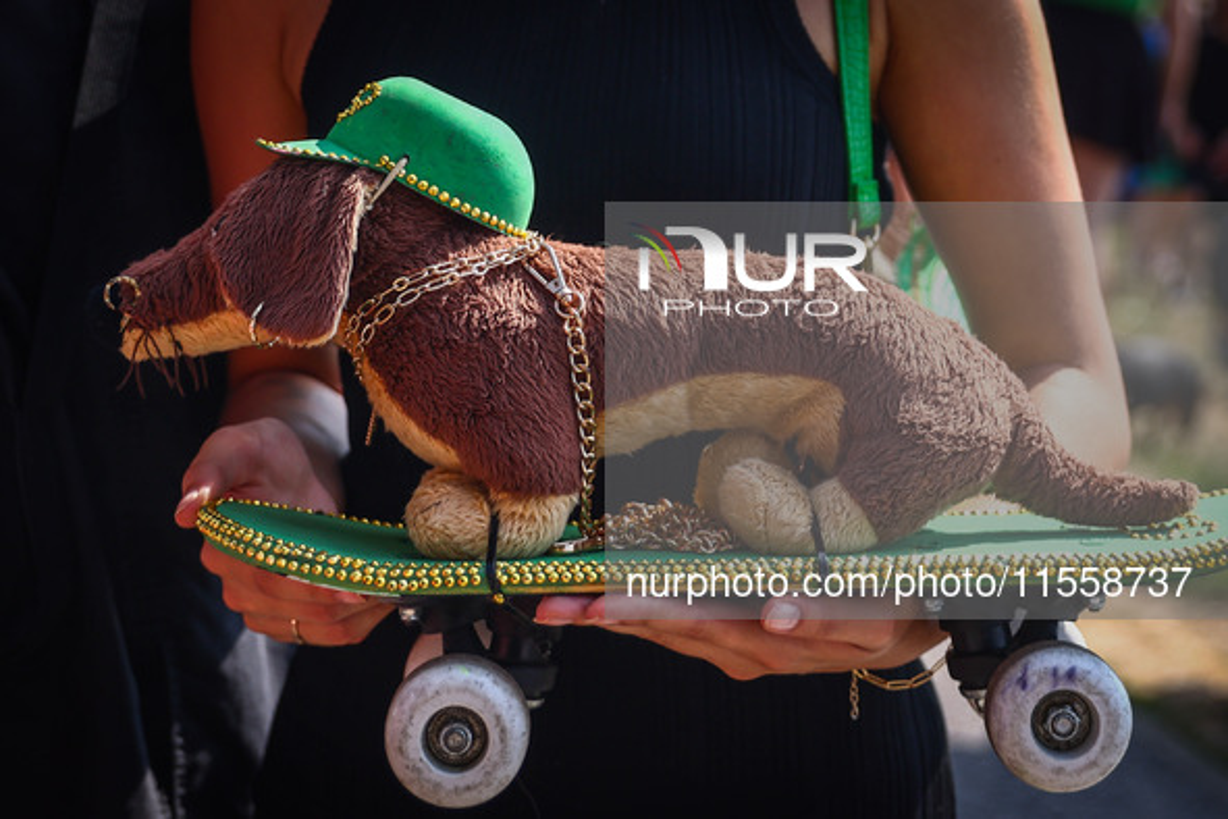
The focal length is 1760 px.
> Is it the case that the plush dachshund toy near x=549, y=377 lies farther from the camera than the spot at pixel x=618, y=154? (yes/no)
no
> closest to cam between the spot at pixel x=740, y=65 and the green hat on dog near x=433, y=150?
green hat on dog near x=433, y=150
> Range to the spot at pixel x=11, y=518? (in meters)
0.93
